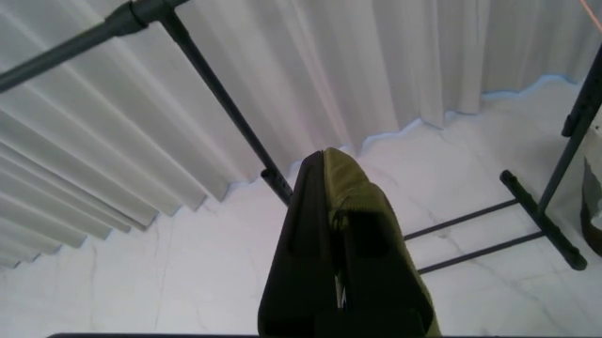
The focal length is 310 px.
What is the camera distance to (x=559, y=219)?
105.8 centimetres

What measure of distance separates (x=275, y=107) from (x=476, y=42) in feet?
2.772

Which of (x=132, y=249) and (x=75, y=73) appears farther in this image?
(x=132, y=249)

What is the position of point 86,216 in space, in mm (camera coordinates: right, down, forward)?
(-1226, 264, 1723)

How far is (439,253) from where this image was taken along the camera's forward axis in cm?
114.2

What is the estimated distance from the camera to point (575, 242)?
1.001 metres

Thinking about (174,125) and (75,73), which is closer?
(75,73)

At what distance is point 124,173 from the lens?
1.499m

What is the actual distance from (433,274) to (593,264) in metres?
0.476

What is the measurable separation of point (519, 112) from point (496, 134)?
0.533ft

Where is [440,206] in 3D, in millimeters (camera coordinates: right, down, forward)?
(583, 147, 1246)

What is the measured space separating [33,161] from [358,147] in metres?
1.500

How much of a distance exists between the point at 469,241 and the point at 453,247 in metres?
0.061

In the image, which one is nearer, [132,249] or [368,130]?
[368,130]

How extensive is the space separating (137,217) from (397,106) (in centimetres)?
154.1

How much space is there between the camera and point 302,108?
1380 mm

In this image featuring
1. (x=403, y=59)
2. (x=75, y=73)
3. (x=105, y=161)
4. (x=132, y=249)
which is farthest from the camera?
(x=132, y=249)

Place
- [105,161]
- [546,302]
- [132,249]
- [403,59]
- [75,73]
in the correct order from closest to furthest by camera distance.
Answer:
1. [546,302]
2. [75,73]
3. [403,59]
4. [105,161]
5. [132,249]

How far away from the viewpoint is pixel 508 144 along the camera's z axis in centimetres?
129.6

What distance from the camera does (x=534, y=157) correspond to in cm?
122.2

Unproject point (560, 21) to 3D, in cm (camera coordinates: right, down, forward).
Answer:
(102.4, -58.9, 117.9)

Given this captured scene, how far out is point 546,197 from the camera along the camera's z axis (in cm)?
97.1

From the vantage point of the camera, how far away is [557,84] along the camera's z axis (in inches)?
54.19
